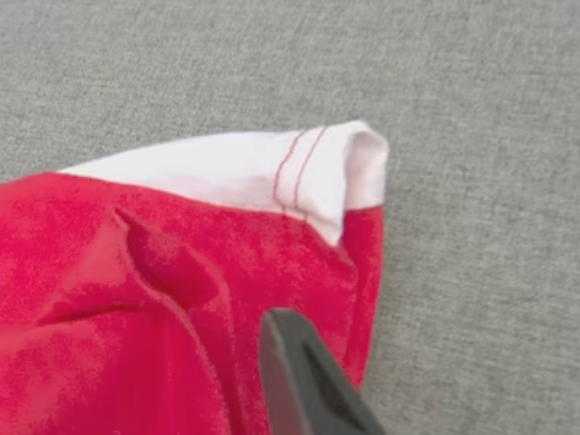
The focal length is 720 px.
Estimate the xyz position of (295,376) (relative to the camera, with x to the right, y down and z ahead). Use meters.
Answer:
(0.000, 0.021, 0.096)

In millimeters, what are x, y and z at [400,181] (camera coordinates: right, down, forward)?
(26, -9, 191)

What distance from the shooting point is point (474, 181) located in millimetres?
186

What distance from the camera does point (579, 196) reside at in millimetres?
178

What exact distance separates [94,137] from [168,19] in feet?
0.156

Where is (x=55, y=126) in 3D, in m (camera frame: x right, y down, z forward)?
(-0.073, -0.029, 0.216)

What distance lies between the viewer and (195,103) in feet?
0.694

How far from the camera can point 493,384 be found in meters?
0.159

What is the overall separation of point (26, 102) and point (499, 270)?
0.485 ft

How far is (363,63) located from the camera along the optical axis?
21.2 cm

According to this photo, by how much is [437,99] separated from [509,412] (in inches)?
3.30

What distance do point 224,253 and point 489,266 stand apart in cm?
6.0

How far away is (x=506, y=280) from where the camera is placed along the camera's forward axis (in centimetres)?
17.1

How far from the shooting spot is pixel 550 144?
0.613ft

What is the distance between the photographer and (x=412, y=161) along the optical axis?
19.3 cm

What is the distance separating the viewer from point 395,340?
0.557ft
